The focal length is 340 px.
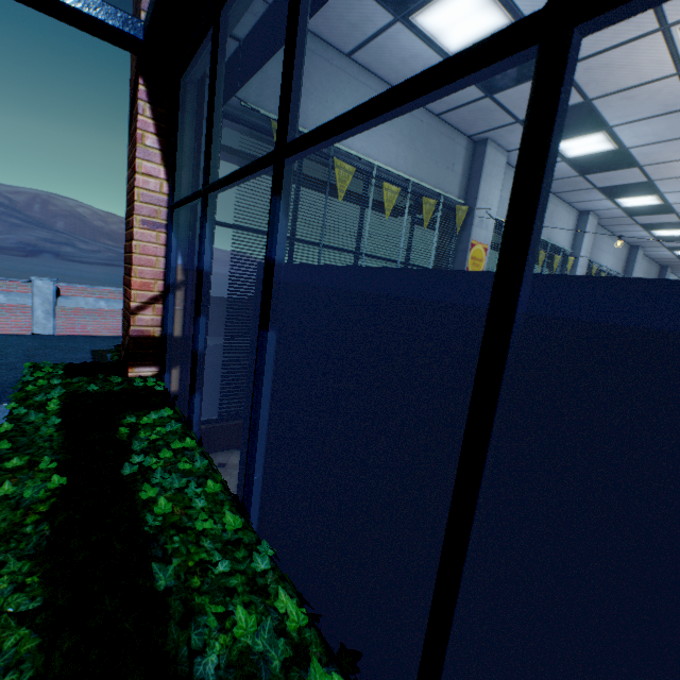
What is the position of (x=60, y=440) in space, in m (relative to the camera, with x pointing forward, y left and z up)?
(2.02, 1.66, -0.60)

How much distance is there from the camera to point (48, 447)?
76.0 inches

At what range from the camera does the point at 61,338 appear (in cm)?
927

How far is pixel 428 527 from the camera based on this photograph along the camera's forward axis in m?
1.33

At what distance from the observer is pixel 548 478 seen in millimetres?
999

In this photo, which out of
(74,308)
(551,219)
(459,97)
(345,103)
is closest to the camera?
(345,103)

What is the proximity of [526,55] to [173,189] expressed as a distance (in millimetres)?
3189

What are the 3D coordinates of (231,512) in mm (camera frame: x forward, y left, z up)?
(1565, 501, -795)

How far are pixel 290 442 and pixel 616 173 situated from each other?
8.05 m

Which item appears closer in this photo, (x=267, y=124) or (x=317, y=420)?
(x=317, y=420)

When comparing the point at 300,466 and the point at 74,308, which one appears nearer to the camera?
the point at 300,466

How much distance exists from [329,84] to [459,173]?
2.82 m

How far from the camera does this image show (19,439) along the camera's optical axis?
198cm

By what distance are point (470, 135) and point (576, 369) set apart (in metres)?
6.18

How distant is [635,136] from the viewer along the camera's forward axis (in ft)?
16.9

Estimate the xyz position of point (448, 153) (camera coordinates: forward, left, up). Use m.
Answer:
(5.65, -1.81, 3.10)

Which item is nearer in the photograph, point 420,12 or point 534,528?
point 534,528

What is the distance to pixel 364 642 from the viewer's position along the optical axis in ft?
5.31

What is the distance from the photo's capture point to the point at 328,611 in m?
1.85

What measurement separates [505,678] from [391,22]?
5099 mm

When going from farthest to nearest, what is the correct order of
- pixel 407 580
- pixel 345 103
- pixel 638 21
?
pixel 345 103, pixel 638 21, pixel 407 580

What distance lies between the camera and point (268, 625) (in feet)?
3.48

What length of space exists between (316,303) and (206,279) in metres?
0.95
